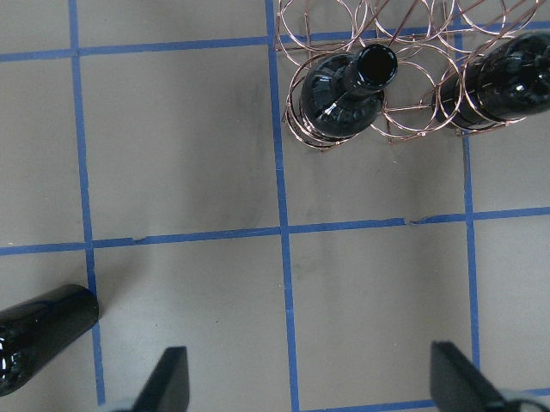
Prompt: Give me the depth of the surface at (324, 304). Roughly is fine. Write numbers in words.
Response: Fifty-one centimetres

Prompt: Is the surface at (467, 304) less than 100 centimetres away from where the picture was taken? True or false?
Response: True

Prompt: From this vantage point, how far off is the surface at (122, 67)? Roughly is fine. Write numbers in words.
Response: Forty-nine centimetres

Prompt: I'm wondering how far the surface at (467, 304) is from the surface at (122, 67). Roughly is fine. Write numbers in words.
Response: Fifty-three centimetres

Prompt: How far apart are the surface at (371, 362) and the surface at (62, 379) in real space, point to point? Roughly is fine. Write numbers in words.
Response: Thirty-nine centimetres

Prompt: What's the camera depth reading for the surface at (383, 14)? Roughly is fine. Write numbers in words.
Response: Fifty centimetres

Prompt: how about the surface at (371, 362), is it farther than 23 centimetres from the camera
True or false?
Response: True

